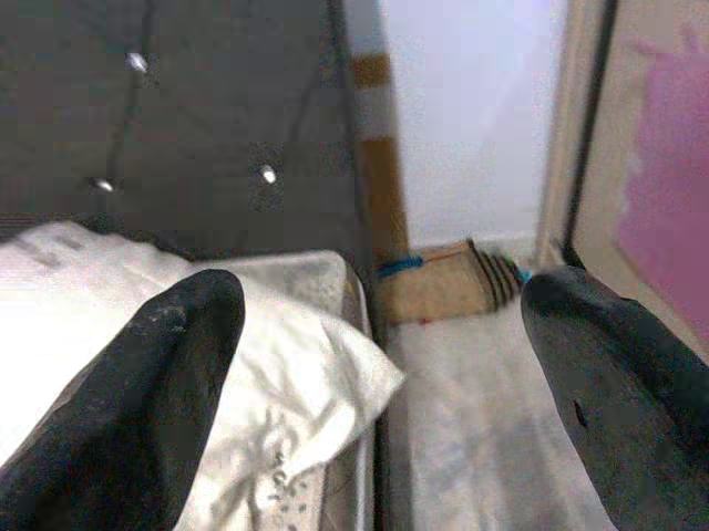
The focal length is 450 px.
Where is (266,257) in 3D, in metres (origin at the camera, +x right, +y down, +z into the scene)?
(-0.160, -0.013, 0.788)

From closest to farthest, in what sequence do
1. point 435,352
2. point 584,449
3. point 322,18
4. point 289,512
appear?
point 584,449, point 289,512, point 322,18, point 435,352

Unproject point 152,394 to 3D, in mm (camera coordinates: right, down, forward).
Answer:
(-28, 18, 61)

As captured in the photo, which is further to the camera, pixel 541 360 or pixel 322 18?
pixel 322 18

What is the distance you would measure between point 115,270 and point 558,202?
977 mm

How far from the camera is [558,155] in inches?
41.50

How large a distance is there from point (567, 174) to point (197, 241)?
0.83 m

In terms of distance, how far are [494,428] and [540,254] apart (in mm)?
535

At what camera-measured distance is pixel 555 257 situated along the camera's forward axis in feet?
3.82

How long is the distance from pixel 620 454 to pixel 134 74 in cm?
71.0

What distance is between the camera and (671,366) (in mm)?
63

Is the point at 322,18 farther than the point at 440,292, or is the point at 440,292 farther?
the point at 440,292

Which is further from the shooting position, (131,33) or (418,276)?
(418,276)

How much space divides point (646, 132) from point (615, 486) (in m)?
0.85

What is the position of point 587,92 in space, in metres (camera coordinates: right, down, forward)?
(0.470, -0.353, 0.919)

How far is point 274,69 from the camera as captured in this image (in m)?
0.60

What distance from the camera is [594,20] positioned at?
0.86 m

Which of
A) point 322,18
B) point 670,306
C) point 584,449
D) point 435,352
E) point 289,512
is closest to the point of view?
point 584,449

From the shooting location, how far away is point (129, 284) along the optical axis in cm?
54.7

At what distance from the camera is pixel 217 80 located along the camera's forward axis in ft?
2.01

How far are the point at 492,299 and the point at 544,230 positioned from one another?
25.2 cm

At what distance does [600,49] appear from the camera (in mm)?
855

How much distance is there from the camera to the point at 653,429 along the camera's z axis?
0.06 metres
